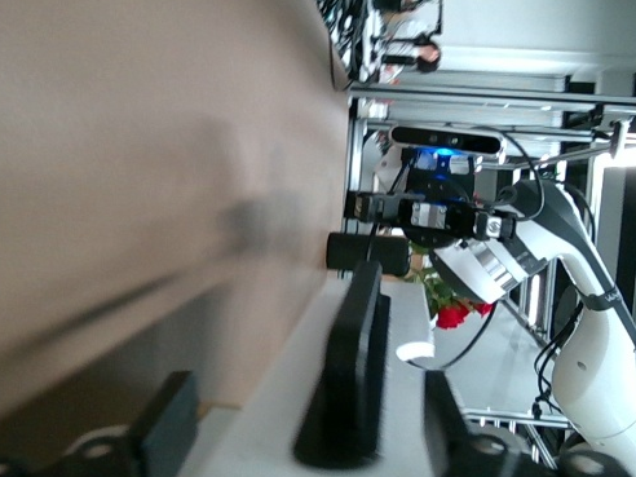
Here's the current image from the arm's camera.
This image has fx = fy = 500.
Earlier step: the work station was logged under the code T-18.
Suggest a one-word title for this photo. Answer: Robotics
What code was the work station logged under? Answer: The work station was logged under T-18.
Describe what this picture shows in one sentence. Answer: A sideways view from a robot's wrist shows a tabletop with an upright black object, a white robot arm with a camera attached, red flowers, and a person in the background.
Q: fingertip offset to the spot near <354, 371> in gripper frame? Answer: Right by 1.4 centimeters, then up by 1.2 centimeters, then back by 1.3 centimeters.
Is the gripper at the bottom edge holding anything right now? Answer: No, its black fingers are open and don't appear to be gripping anything.
